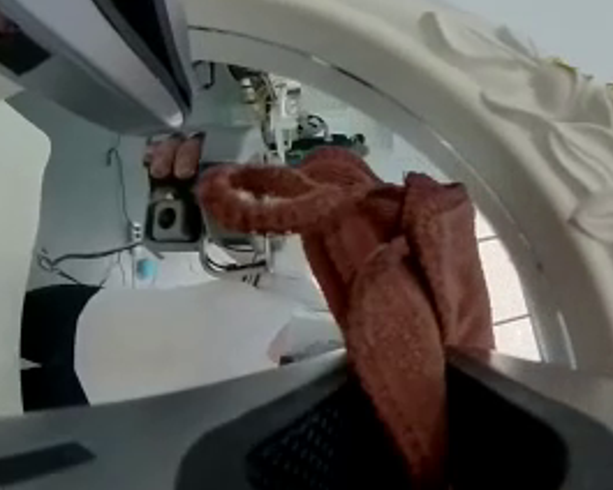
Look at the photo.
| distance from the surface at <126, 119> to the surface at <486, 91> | 5.4 inches |
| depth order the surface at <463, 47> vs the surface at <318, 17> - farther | The surface at <318, 17> |
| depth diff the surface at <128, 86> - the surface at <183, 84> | -1.0 inches |
